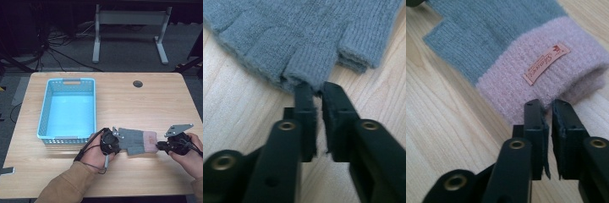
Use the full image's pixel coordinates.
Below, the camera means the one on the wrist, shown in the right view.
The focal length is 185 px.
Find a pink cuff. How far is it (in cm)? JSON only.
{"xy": [541, 72], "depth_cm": 9.2}
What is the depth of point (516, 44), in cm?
10.2
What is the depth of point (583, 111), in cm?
14.7
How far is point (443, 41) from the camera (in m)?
0.142
